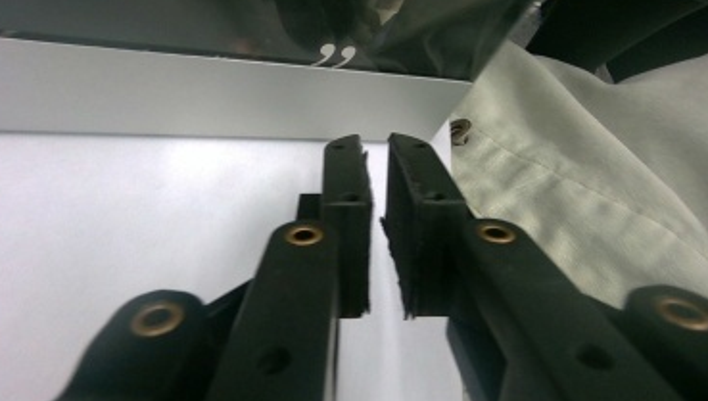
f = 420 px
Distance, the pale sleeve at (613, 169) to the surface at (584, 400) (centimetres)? 14.4
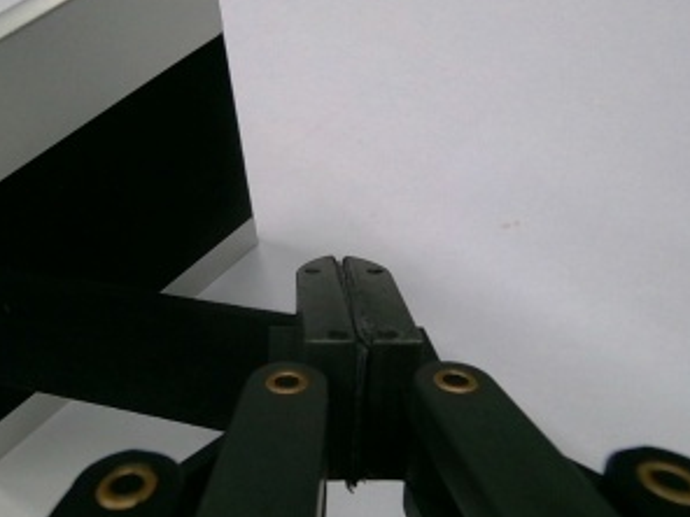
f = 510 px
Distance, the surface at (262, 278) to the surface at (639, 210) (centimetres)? 17.7
